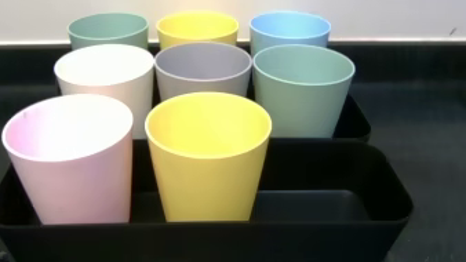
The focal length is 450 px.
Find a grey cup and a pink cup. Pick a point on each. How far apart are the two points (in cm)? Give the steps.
Grey cup: pixel (199, 68), depth ≈ 37.9 cm
Pink cup: pixel (66, 137), depth ≈ 28.8 cm
Offset in the image plane ≈ 10.4 cm
Depth offset = 37.9 - 28.8 = 9.1 cm
Straight-line distance = √(offset in the image plane² + depth offset²) = √(10.4² + 9.1²) = 13.8 cm
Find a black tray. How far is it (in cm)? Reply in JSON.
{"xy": [334, 202], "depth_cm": 33.6}
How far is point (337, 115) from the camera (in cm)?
33.9
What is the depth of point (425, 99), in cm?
47.6
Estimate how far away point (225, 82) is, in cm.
32.0
